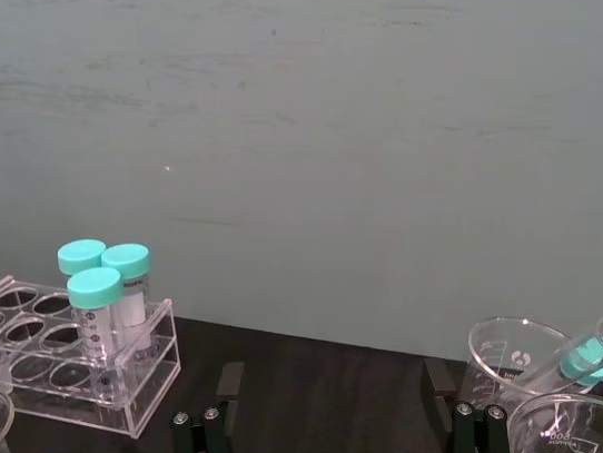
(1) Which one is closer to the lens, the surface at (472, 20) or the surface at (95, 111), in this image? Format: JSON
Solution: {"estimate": "surface at (472, 20)"}
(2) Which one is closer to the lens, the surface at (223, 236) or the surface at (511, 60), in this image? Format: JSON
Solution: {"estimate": "surface at (511, 60)"}
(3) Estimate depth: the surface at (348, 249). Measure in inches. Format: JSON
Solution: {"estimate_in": 27.5}
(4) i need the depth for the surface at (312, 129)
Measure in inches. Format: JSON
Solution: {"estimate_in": 24.6}
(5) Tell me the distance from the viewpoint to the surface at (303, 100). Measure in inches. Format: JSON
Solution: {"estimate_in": 24.0}
